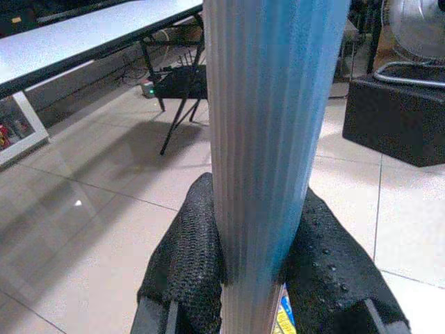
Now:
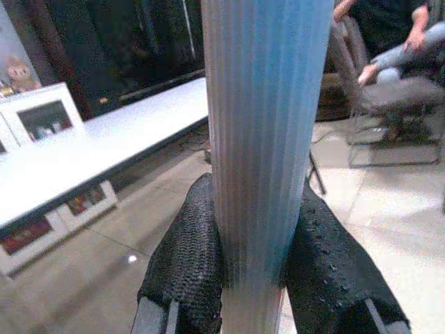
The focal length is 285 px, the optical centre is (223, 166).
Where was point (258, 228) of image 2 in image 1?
on the gripper
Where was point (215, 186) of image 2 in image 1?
on the gripper
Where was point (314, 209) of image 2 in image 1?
on the gripper
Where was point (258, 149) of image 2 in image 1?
moved
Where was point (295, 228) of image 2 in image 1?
on the gripper
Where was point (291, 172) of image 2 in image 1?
on the gripper
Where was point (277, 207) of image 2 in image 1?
on the gripper
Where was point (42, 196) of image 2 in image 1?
out of view
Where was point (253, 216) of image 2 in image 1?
on the gripper
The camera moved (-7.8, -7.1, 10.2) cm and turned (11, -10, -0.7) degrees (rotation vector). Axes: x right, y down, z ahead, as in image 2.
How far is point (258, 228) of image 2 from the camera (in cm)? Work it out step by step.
In image 1: it moves with the camera, so can't triangulate
Estimated depth ≈ 6.3 cm
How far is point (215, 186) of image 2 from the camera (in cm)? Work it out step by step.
In image 1: it moves with the camera, so can't triangulate
Estimated depth ≈ 6.5 cm
